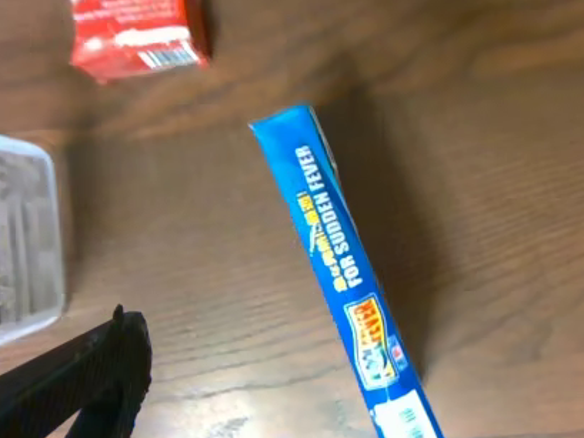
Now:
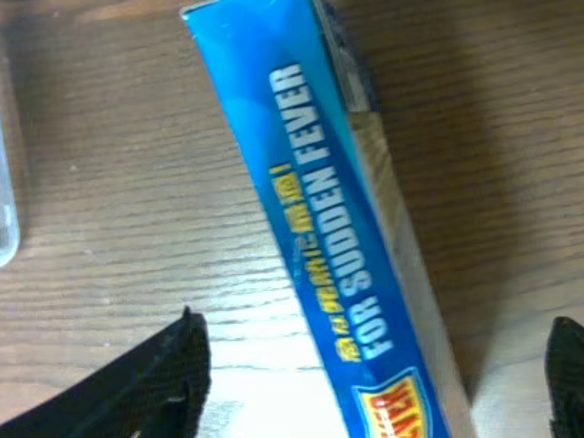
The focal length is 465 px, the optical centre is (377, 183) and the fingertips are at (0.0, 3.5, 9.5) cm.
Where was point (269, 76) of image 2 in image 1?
[295, 150]
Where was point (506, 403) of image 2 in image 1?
[443, 384]
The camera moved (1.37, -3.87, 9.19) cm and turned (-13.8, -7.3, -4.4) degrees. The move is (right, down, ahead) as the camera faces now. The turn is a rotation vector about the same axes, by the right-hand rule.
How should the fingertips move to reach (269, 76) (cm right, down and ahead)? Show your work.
In image 1: (295, 150)
Lens distortion: small
Without the rotation = (295, 150) rotated by (13.8, 7.3, 4.4) degrees = (360, 30)
Shift in x = 360 - 269 = 91 px
Pixels from centre = 360 - 377 = -17 px
Depth = (focal length * move right - pixels from centre * move ahead) / shift = (465 * 1.37 - (-17) * 9.19) / 91 = (637.05 - (-156.23)) / 91 = 793.28 / 91 = 8.7 cm
Right of the camera = (x - centre x) * depth / focal length = (269 - 377) * 8.7 / 465 = -2.0 cm
Down from the camera = (y - centre y) * depth / focal length = (76 - 183) * 8.7 / 465 = -2.0 cm
Offset = (right, down, depth) - fingertips = (-2.0, -2.0, 8.7) - (0.0, 3.5, 9.5) = (-2.0, -5.5, -0.8) cm
Between the fingers? no
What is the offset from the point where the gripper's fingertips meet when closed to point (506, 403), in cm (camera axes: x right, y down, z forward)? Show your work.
In image 1: (443, 384)
Lens distortion: small
Without the rotation = (443, 384) rotated by (13.8, 7.3, 4.4) degrees = (487, 271)
Shift in y = 271 - 403 = -132 px
Pixels from centre = 271 - 183 = 88 px
Depth = (focal length * move down - pixels from centre * move ahead) / shift = (465 * (-3.87) - 88 * 9.19) / (-132) = (-1799.55 - 808.72) / (-132) = -2608.27 / (-132) = 19.8 cm
Right of the camera = (x - centre x) * depth / focal length = (506 - 377) * 19.8 / 465 = 5.5 cm
Down from the camera = (y - centre y) * depth / focal length = (403 - 183) * 19.8 / 465 = 9.4 cm
Offset = (right, down, depth) - fingertips = (5.5, 9.4, 19.8) - (0.0, 3.5, 9.5) = (5.5, 5.9, 10.3) cm
Between the fingers? no
